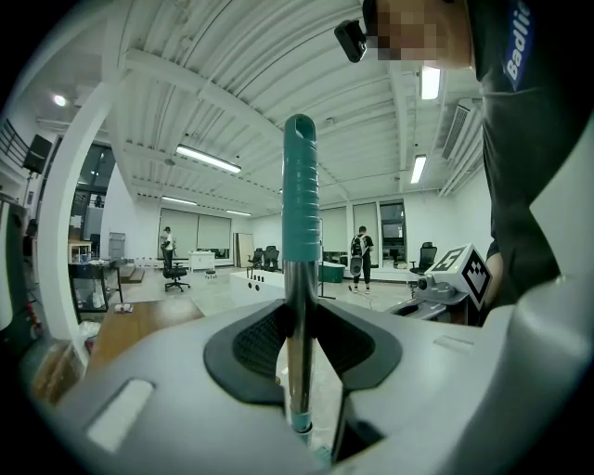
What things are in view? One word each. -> Handle, gripper, people, chairs, tables, lights, windows, cube
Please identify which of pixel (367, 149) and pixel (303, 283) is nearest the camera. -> pixel (303, 283)
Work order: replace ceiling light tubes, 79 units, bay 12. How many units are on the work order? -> The work order lists 79 units.
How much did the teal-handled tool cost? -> Can't tell from the photo.
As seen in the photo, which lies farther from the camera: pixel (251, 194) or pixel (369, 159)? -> pixel (251, 194)
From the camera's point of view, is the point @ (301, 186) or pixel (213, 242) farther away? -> pixel (213, 242)
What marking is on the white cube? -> The cube has black and white square-patterned markers on its faces.
